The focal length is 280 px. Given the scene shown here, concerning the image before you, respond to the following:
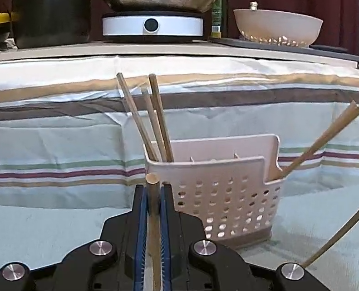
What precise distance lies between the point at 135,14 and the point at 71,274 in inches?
23.02

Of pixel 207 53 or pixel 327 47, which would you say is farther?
pixel 327 47

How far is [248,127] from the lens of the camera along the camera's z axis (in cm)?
53.5

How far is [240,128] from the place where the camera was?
1.752 ft

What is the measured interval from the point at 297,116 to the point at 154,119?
387 mm

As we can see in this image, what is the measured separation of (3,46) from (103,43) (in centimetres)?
29.9

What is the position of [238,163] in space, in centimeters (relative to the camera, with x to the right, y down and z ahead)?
(6.8, 2.1, 31.8)

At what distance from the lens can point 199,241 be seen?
3.34 inches

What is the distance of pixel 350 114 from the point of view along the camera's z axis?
28.3 centimetres

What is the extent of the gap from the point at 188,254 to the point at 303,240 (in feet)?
1.243

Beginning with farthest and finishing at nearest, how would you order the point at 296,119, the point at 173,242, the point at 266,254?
the point at 296,119, the point at 266,254, the point at 173,242

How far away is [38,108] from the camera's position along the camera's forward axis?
470mm

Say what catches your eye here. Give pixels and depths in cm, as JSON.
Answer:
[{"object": "white perforated basket", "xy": [226, 199], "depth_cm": 34.2}]

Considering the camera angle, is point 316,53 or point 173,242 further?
point 316,53

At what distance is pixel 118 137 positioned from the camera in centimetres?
50.9

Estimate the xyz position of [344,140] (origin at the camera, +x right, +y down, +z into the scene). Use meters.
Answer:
(0.390, -0.004, 0.575)

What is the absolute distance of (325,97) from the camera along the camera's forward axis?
537mm

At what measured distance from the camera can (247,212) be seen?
362 millimetres
